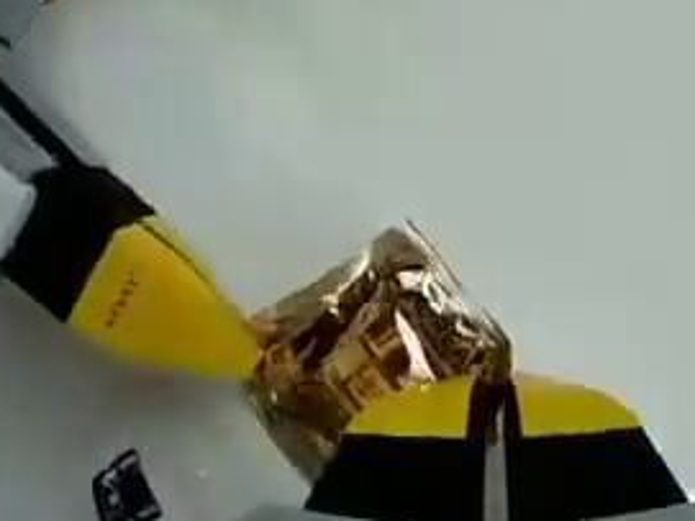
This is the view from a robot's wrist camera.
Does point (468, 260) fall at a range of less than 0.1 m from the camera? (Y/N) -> N
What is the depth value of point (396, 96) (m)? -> 0.214 m
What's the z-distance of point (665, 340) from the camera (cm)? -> 13.1 cm
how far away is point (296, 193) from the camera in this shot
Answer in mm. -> 192 mm
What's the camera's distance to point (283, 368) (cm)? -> 14.5 cm
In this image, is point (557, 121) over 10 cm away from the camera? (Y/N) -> Y
